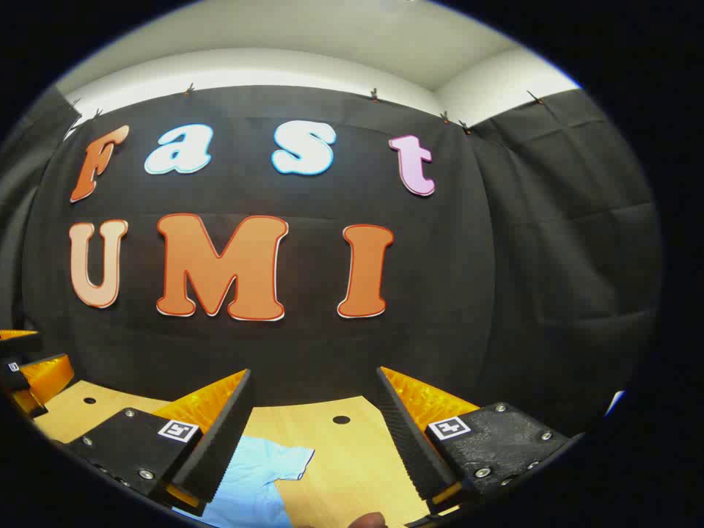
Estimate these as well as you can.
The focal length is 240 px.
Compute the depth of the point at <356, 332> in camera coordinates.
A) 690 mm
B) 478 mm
A
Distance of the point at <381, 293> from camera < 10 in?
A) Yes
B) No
B
